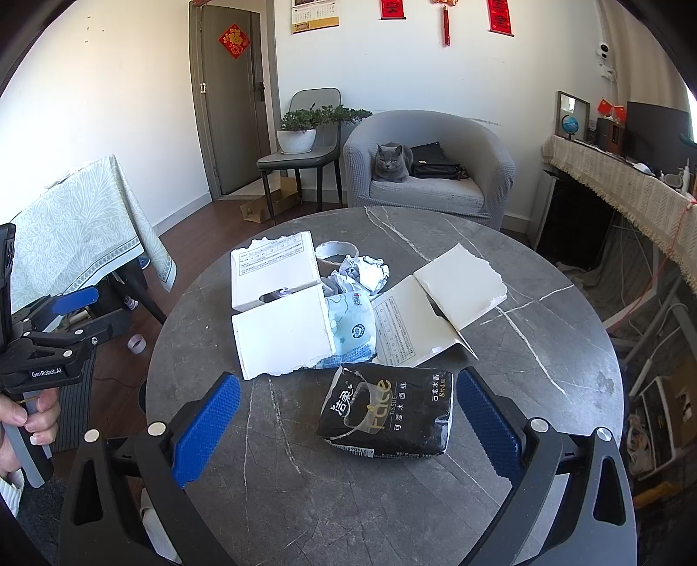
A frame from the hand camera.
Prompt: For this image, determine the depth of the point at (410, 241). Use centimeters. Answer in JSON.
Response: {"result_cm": 33.9}

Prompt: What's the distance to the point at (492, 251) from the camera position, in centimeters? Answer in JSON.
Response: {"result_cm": 31.7}

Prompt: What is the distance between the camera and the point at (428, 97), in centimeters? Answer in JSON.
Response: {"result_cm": 118.7}

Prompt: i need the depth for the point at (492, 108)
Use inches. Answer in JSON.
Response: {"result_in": 42.9}

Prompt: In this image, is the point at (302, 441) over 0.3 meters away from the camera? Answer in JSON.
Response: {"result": false}

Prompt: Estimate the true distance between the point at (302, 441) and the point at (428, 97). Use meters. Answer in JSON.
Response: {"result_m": 1.678}

